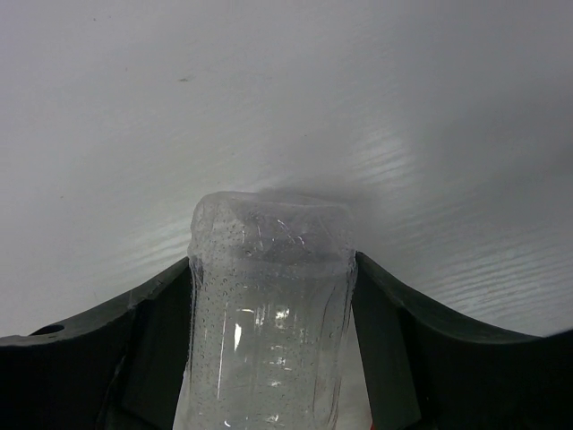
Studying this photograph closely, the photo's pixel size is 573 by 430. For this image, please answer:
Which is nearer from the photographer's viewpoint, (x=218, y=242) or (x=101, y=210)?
(x=218, y=242)

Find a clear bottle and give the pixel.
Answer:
(269, 305)

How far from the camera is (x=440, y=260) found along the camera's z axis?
0.169 metres

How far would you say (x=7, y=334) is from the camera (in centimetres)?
20.7

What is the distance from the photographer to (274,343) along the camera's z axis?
5.89 inches

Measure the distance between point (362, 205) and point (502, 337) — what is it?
4.46 inches

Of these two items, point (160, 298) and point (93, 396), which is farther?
point (160, 298)

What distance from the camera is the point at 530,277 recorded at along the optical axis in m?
0.163

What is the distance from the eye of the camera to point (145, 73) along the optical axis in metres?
0.189

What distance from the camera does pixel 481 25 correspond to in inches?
6.40

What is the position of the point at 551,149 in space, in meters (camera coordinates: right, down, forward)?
(0.120, -0.031, 0.160)

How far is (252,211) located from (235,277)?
0.092ft

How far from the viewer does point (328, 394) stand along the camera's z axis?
0.159 metres

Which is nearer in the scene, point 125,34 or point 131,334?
point 131,334

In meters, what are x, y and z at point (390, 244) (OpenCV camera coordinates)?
(0.050, 0.013, 0.172)

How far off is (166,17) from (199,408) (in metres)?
0.194

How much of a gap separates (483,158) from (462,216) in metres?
0.029

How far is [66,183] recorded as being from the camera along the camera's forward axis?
198 mm
